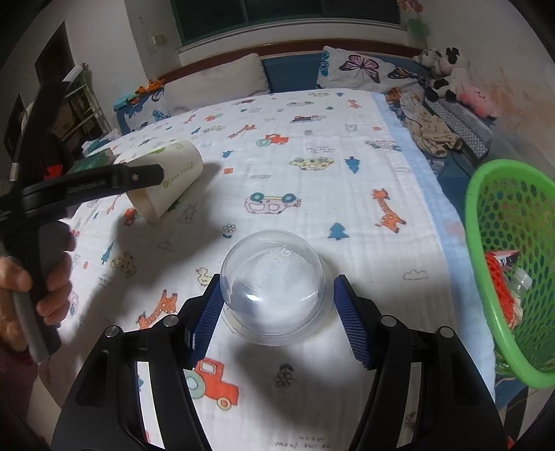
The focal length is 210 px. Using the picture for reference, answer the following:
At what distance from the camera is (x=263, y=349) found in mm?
118

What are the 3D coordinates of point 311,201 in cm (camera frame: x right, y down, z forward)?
(3.0, -2.1, 19.5)

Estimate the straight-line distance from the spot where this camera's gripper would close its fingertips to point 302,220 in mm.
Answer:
68

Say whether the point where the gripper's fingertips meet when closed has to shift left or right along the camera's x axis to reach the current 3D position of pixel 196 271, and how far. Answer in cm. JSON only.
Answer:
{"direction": "left", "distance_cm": 6.9}

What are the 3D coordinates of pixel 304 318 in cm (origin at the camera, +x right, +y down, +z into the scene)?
(1.4, 5.3, 11.1)

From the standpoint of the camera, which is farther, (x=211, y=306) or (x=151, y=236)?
(x=151, y=236)

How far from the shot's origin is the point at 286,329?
0.363 ft

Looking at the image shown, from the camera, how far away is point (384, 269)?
139mm

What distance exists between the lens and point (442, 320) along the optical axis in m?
0.103

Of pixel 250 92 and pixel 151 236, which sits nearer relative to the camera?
pixel 151 236

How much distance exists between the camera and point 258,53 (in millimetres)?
1096

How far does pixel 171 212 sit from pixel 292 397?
212mm

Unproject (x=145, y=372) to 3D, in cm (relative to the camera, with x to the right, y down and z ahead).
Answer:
(-10.1, 11.2, 10.8)

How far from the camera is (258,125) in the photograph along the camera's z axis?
33.1cm

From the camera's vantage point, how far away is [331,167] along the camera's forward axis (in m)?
0.224

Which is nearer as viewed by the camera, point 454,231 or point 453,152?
point 454,231

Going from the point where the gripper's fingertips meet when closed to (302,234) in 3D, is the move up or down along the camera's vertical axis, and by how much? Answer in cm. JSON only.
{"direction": "up", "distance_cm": 2.8}

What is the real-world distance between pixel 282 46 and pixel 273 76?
369mm

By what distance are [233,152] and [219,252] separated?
162mm

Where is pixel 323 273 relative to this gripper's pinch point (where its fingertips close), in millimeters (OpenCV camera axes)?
(27, -5, 2)

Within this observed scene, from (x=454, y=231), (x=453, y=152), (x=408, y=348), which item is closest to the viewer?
(x=408, y=348)

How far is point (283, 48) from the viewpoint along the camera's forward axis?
3.487ft

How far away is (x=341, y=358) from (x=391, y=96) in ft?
3.672

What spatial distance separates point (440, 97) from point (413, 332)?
4.110ft

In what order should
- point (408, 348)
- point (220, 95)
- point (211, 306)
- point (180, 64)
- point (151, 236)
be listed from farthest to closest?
point (180, 64) > point (220, 95) > point (151, 236) > point (211, 306) > point (408, 348)

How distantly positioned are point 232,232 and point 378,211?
130mm

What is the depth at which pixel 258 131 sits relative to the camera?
312mm
